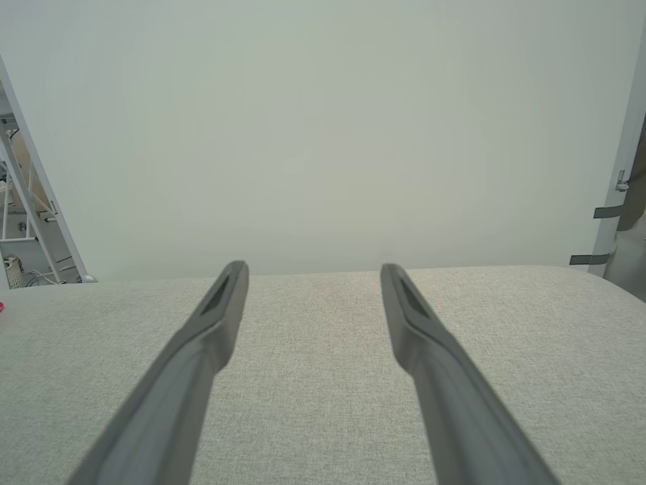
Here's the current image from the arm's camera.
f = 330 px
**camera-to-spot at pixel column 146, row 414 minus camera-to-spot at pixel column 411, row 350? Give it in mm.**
-26 mm.

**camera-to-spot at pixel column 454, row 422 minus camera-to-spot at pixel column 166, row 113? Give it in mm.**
-575 mm.

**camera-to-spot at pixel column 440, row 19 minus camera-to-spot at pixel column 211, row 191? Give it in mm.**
-180 mm.

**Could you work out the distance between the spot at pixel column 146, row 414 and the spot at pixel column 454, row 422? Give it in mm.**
57 mm.

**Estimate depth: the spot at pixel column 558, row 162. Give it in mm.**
573 mm.

